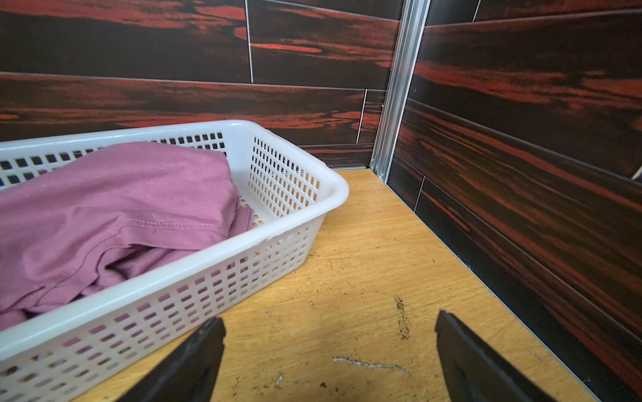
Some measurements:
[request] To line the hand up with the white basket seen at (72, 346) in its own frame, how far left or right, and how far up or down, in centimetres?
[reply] 14.6 left, 4.1 down
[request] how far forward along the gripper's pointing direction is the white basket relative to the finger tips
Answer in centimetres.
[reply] 1.7
